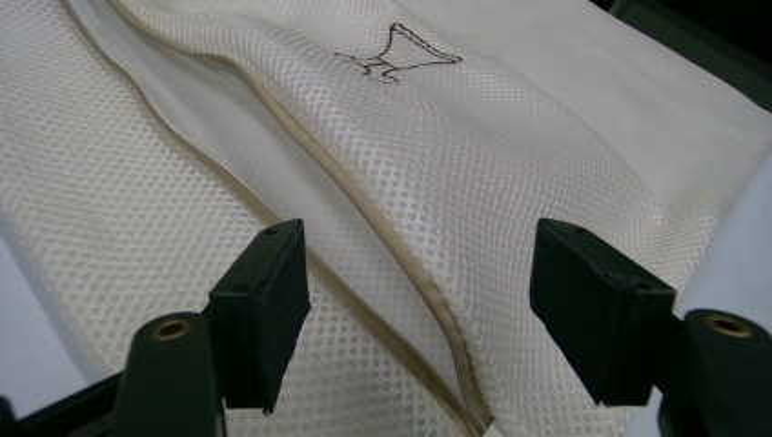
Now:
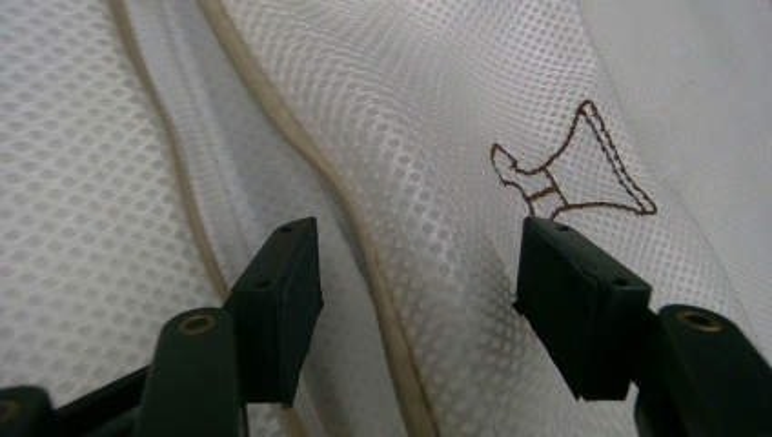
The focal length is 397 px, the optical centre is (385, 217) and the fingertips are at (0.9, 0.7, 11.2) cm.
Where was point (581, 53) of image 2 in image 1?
[383, 4]
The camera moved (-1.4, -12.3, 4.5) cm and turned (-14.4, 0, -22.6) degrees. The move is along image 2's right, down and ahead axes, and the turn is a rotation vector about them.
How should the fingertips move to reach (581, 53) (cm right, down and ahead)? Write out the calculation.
Same point in image 1: (383, 4)
Lens distortion: small
Without the rotation = (383, 4) rotated by (14.4, 0, 22.6) degrees = (502, -125)
Shift in y = -125 − 53 = -178 px
Pixels from centre = -125 − 217 = -342 px
Depth = (focal length × move down − pixels from centre × move ahead) ÷ shift = (397 × (-12.3) − (-342) × 4.5) ÷ (-178) = (-4883.1 − (-1539)) ÷ (-178) = -3344.1 ÷ (-178) = 18.8 cm
Right of the camera ≈ 9.4 cm
Down from the camera ≈ -7.9 cm
From the fingertips = (right, down, depth) − fingertips = (9.4, -7.9, 18.8) − (0.9, 0.7, 11.2) = (8.5, -8.6, 7.6) cm
Would the fingertips close on that exact spot? no
